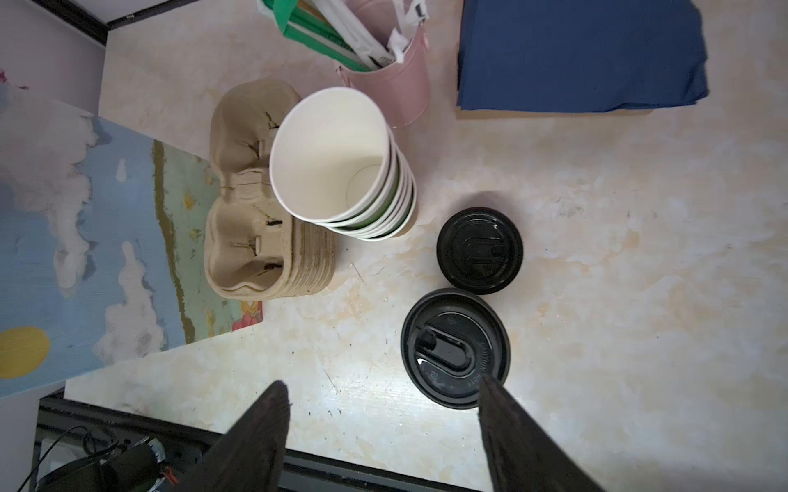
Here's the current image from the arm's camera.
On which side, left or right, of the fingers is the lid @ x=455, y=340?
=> right
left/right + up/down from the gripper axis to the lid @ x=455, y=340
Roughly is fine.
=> 0.06 m right; 0.08 m down
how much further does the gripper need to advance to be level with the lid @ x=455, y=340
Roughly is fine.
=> ~0.10 m
